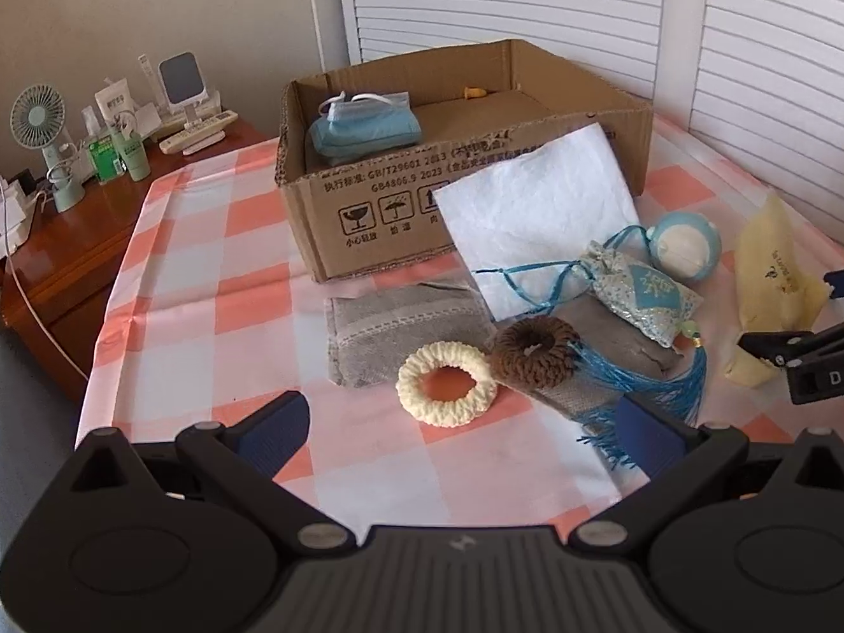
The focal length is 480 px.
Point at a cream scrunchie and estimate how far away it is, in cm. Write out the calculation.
Position in the image: (446, 382)
Endpoints: (401, 404), (488, 365)
Size in pixels = √((488 - 401)² + (404 - 365)²) = 95 px
Actual size ≈ 4.5 cm
Distance = focal length × actual size / size in pixels = 480 × 4.5 / 95 = 22.7 cm
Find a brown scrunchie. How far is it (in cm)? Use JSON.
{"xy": [535, 353], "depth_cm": 20.9}
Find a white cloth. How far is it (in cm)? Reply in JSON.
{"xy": [538, 232], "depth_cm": 28.9}
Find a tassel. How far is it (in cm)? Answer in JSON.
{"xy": [682, 393], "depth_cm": 20.5}
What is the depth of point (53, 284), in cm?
43.1
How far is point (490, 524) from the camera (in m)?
0.182
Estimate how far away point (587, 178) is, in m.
0.283
